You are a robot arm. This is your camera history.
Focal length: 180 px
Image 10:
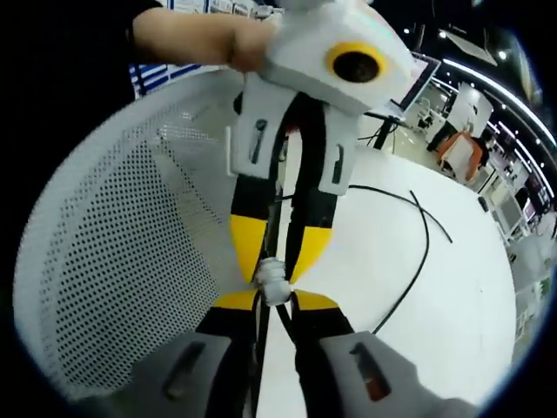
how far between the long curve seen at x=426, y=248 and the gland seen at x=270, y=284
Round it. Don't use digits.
thirty-nine centimetres
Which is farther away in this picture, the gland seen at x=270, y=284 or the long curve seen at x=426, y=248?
the long curve
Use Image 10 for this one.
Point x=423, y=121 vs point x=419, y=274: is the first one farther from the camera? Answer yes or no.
yes
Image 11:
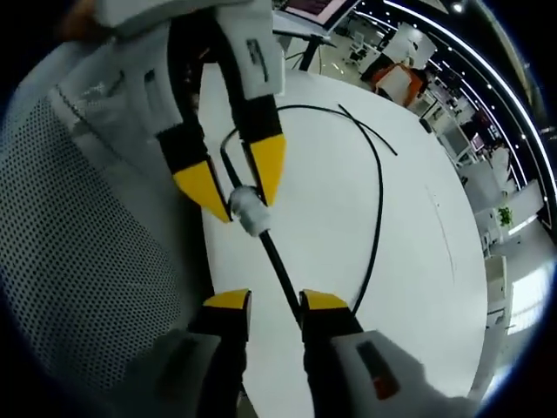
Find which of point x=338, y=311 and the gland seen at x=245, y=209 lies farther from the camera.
the gland seen at x=245, y=209
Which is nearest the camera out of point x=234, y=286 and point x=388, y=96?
point x=234, y=286
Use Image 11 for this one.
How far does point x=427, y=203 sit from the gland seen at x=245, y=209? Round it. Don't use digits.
fifty centimetres
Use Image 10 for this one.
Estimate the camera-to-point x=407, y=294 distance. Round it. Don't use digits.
twenty-four centimetres
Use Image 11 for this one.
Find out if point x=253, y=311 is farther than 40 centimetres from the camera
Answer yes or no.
no
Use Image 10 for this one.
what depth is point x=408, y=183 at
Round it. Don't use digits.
forty-four centimetres
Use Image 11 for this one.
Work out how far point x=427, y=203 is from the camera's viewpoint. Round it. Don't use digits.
thirty-eight centimetres
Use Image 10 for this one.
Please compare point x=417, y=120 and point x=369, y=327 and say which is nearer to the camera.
point x=369, y=327
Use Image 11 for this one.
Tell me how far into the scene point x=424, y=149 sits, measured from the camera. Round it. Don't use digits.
fifty-four centimetres
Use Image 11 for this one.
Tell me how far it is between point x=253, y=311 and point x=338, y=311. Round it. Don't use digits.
fourteen centimetres
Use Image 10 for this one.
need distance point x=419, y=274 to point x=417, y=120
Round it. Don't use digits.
five hundred forty-two centimetres
